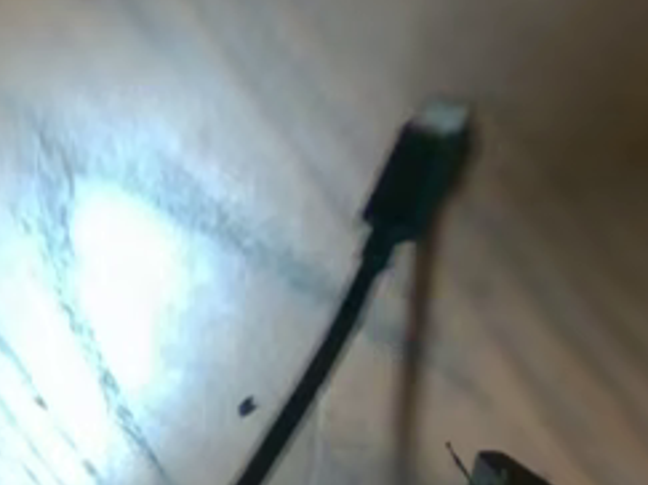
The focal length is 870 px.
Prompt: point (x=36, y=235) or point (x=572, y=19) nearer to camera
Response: point (x=572, y=19)

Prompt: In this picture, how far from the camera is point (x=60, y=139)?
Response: 19.5 centimeters

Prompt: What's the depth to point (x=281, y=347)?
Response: 19.8 centimeters

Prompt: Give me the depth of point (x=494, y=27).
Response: 17.7 centimeters

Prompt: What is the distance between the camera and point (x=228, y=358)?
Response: 20.0 centimeters

